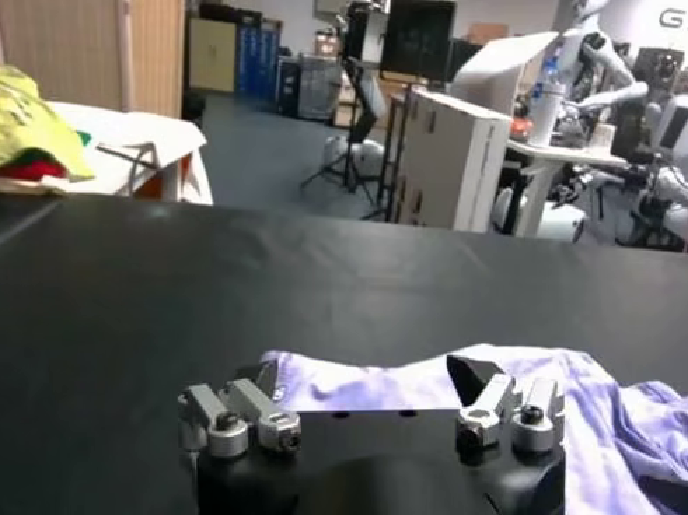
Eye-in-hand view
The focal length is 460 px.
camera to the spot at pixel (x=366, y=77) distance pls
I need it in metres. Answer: around 3.46m
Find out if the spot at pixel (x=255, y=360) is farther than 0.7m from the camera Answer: no
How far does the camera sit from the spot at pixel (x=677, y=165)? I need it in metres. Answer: around 1.85m
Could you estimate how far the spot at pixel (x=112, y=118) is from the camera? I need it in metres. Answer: around 1.02m
